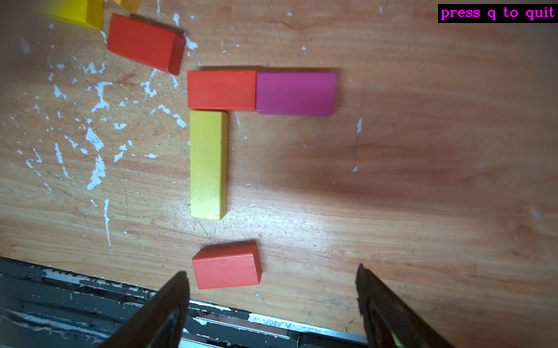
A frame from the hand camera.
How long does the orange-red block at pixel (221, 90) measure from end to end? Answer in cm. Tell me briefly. Somewhere around 5.8 cm.
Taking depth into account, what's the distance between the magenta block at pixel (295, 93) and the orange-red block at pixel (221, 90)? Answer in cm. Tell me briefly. About 6.0 cm.
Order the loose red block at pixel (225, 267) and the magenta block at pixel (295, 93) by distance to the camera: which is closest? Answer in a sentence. That would be the magenta block.
